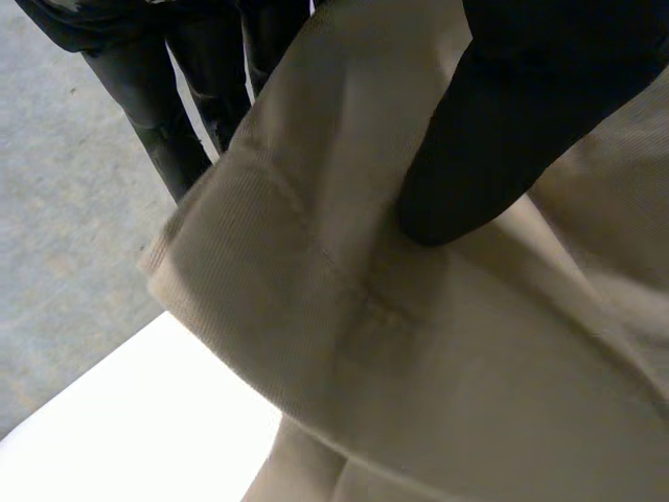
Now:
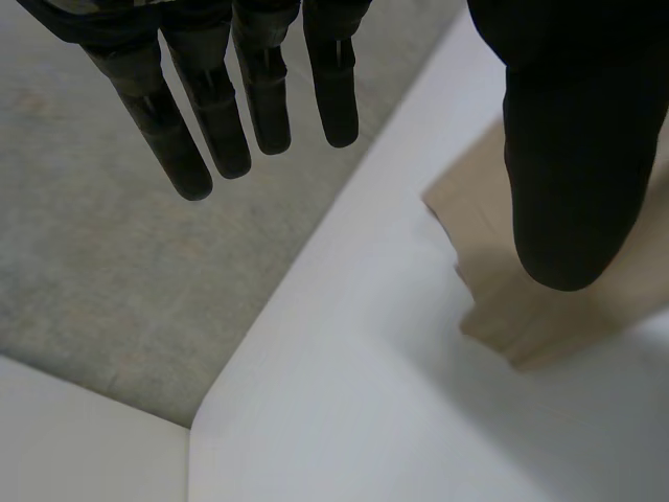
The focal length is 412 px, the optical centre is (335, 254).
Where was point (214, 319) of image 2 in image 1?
[62, 343]
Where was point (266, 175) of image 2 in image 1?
[165, 216]
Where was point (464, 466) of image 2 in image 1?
out of view
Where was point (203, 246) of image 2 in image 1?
[74, 266]
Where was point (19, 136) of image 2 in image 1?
out of view
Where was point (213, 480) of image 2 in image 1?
out of view
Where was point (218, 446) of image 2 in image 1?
[2, 492]
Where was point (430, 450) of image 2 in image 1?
out of view
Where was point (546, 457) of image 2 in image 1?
out of view
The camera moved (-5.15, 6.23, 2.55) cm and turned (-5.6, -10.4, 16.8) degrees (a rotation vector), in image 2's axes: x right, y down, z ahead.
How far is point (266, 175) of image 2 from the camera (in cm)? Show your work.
Same point in image 1: (165, 216)
Lens distortion: small
With the camera's turn undone = (165, 216) rotated by (5.6, 10.4, -16.8) degrees = (236, 217)
Disparity in y = 217 - 175 = 42 px
Pixels from centre = 217 - 254 = -37 px
Depth = (focal length * move down - pixels from centre * move ahead) / disparity = (412 * 6.23 - (-37) * 2.55) / 42 = (2566.76 - (-94.35)) / 42 = 2661.11 / 42 = 63.4 cm
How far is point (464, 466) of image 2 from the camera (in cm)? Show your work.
Same point in image 1: out of view, so can't triangulate
Depth: about 22.6 cm
